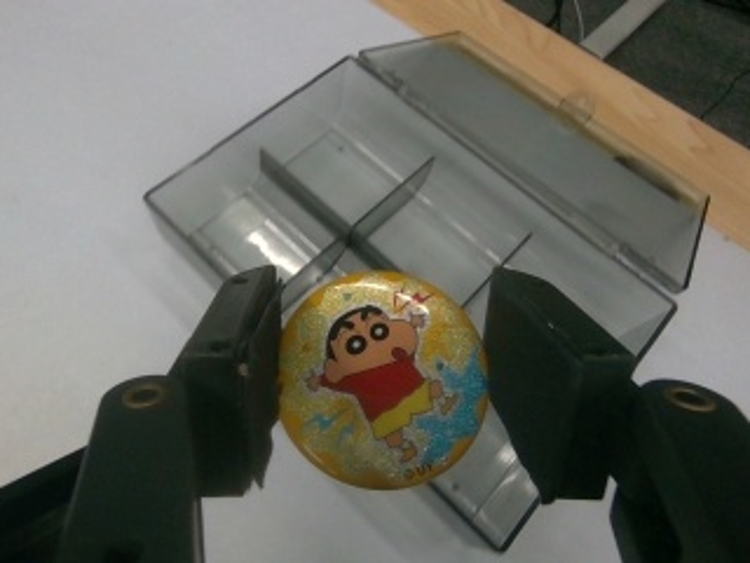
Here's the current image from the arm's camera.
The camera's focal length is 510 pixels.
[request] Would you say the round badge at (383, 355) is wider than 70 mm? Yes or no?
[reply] No
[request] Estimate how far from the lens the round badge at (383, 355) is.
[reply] Depth: 8.8 cm.
